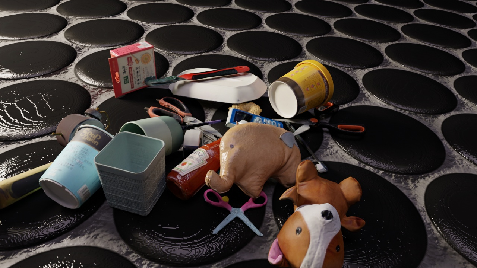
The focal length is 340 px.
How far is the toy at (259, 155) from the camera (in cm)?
62.4
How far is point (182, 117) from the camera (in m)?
0.802
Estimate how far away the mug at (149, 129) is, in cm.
68.5
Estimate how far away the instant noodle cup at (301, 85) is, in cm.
81.0
